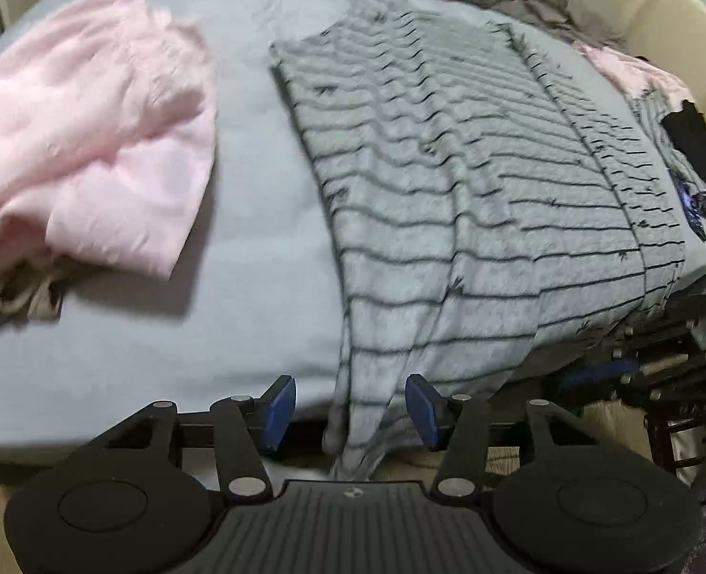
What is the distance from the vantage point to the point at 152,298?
0.565ft

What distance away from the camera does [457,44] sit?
0.389 metres

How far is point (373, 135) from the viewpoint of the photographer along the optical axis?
0.253m

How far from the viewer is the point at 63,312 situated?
0.155 m

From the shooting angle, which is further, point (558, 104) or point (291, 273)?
point (558, 104)

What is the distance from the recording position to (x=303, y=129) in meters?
0.241

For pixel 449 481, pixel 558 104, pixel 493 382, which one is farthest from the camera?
pixel 558 104

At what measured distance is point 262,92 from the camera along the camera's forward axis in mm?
254

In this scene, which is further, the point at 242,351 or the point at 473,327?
the point at 473,327

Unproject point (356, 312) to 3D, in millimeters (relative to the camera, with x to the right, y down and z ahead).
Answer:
(2, 14, 196)

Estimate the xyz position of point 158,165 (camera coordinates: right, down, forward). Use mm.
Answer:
(-96, -61, 149)

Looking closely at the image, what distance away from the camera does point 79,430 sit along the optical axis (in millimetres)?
135

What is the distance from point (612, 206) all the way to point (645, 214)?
0.260 ft

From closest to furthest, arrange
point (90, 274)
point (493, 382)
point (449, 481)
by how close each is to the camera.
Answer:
1. point (449, 481)
2. point (90, 274)
3. point (493, 382)

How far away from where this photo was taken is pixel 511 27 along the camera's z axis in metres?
0.453

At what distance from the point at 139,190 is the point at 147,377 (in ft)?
0.307

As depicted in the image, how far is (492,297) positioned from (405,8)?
444mm

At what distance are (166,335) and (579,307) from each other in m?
0.291

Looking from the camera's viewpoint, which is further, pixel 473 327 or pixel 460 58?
pixel 460 58

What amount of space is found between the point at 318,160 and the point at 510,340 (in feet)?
0.577

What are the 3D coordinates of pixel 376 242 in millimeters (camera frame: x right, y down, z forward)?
(15, -27, 216)

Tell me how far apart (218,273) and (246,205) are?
0.048 metres

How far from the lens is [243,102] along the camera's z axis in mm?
245
